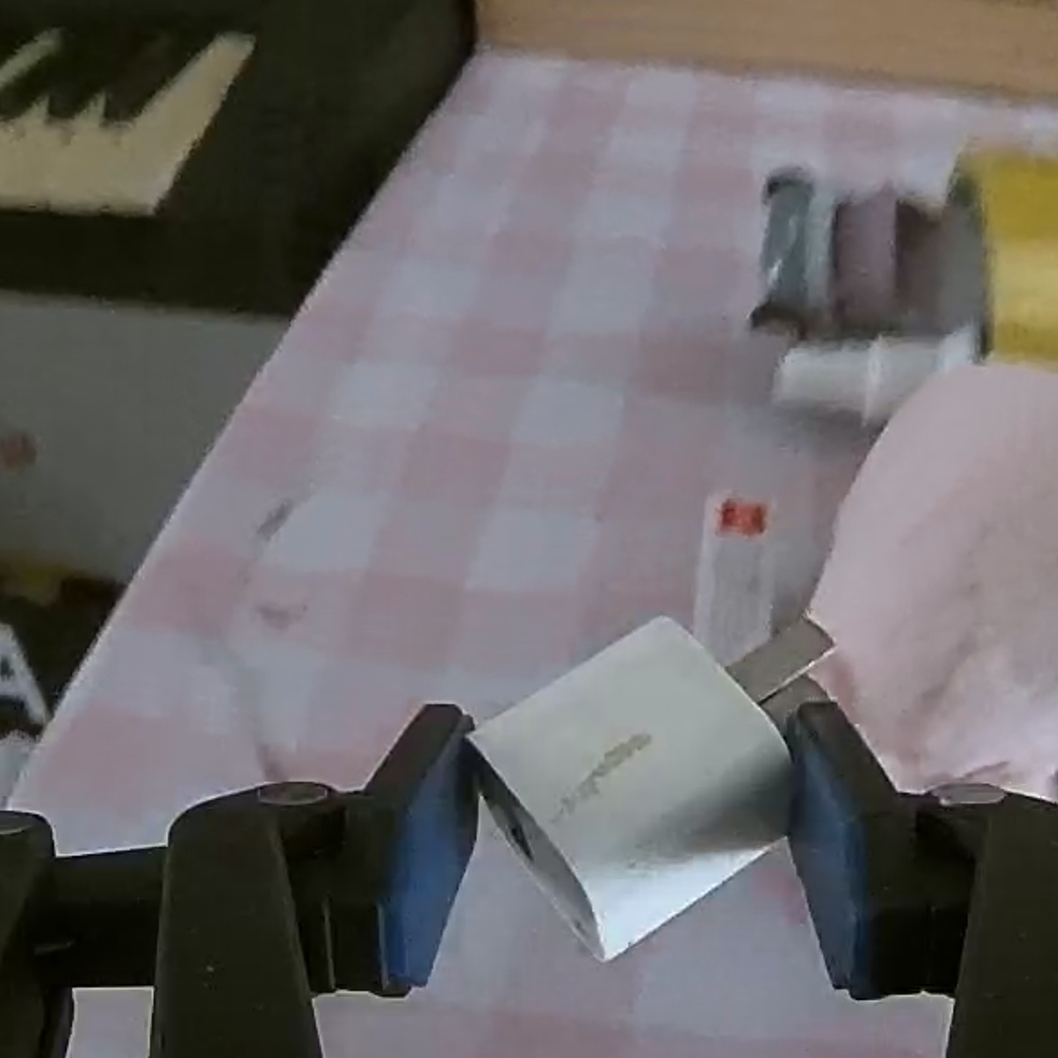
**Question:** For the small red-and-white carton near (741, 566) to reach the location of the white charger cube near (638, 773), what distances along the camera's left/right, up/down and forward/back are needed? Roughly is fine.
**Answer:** 0.02 m left; 0.00 m down; 0.19 m back

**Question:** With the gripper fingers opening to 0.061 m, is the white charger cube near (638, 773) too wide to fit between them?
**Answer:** no

